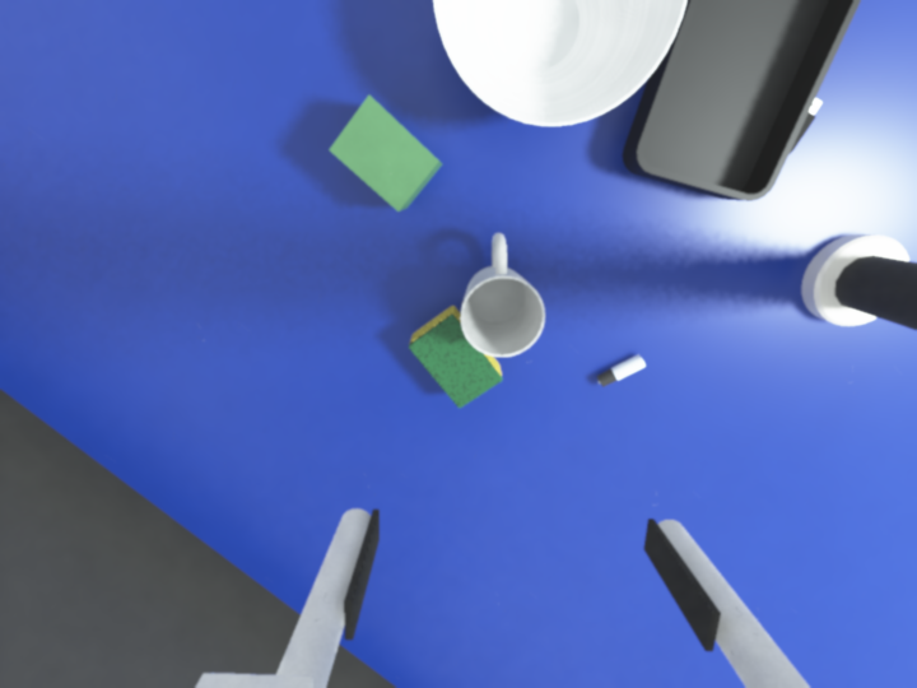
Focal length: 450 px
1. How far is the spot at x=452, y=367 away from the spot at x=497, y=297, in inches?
3.4 inches
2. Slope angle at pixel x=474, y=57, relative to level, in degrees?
53 degrees
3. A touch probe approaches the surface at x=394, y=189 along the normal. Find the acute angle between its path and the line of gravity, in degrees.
0 degrees
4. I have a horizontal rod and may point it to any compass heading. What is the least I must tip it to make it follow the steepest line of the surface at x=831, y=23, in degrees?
90 degrees
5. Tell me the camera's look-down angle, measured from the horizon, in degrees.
70 degrees
